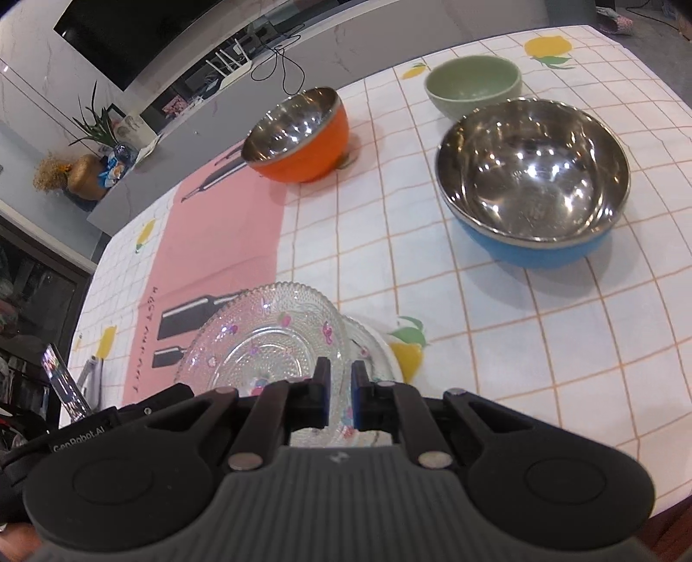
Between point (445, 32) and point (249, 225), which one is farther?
point (445, 32)

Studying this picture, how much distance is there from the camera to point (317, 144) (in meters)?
0.297

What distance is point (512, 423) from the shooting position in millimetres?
67

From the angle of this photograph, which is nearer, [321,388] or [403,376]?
[321,388]

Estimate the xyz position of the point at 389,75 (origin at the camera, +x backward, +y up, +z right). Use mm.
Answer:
(-407, 327, 71)

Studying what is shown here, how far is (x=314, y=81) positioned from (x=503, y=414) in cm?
158.5

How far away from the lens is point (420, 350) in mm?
219

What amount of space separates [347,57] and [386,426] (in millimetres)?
1540

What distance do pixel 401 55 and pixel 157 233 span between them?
1295 mm

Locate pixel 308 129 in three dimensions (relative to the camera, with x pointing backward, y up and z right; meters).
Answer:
(-0.349, 0.192, -0.040)

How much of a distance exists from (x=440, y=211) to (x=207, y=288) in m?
0.282

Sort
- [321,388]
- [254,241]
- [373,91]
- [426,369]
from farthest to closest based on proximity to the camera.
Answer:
1. [373,91]
2. [254,241]
3. [426,369]
4. [321,388]

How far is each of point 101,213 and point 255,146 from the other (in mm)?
2332

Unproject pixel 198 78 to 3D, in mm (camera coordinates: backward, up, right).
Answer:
(-1388, 1183, -799)

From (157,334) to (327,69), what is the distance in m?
1.374

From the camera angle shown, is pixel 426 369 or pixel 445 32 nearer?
pixel 426 369

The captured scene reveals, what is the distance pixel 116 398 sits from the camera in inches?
15.56

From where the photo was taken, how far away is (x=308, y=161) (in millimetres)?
311

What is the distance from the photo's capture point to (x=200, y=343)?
209mm

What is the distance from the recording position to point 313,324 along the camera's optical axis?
181mm

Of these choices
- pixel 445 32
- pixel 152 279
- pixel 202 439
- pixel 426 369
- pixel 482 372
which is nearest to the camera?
pixel 202 439

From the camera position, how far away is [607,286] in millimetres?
167

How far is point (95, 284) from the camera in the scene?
26.68 inches
